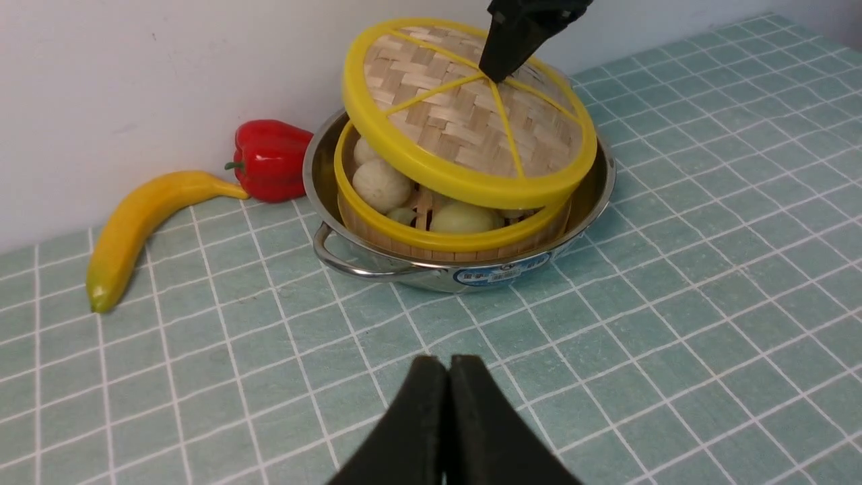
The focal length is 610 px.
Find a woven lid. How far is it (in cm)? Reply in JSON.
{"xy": [492, 142], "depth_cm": 45.0}
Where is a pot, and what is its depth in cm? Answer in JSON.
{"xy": [441, 275], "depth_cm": 46.7}
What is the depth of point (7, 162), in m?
0.518
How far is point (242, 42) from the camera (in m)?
0.544
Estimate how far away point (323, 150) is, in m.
0.548
